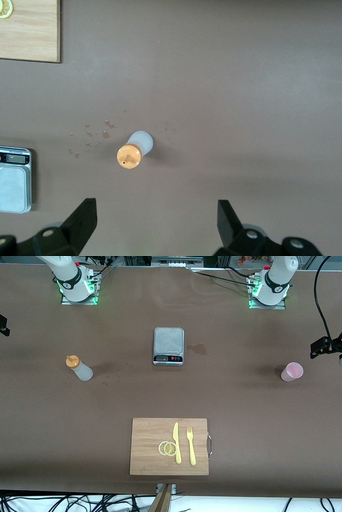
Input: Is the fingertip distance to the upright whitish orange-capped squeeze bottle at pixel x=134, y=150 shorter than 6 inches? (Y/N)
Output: N
